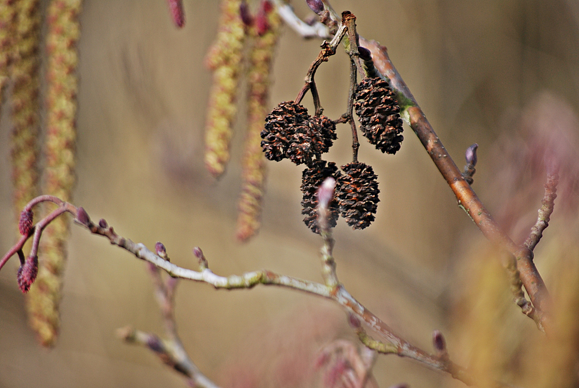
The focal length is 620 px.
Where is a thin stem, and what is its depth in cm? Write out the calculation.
Location: (351, 109)
Opposite edges: (350, 59), (355, 162)
Size in the image = sqrt((355 - 350)**2 + (162 - 59)**2) = 103 px
Actual size ~ 2.2 cm
Depth = focal length * actual size / size in the image = 620 * 2.2 / 103 = 13.2 cm
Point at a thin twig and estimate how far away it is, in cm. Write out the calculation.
Location: (544, 211)
Opposite edges: (531, 250), (556, 171)
Size in the image = sqrt((556 - 531)**2 + (250 - 171)**2) = 83 px
Actual size ~ 2.0 cm
Depth = focal length * actual size / size in the image = 620 * 2.0 / 83 = 14.9 cm
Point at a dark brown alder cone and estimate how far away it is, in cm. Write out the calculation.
Location: (379, 114)
Opposite edges: (368, 78), (392, 153)
Size in the image = sqrt((392 - 368)**2 + (153 - 78)**2) = 79 px
Actual size ~ 1.7 cm
Depth = focal length * actual size / size in the image = 620 * 1.7 / 79 = 13.3 cm
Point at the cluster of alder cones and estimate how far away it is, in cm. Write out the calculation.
Location: (318, 142)
Opposite edges: (302, 212), (385, 80)
Size in the image = sqrt((385 - 302)**2 + (212 - 80)**2) = 156 px
Actual size ~ 3.4 cm
Depth = focal length * actual size / size in the image = 620 * 3.4 / 156 = 13.5 cm
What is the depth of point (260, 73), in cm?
21.0
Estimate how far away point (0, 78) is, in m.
0.214
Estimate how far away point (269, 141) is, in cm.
13.7
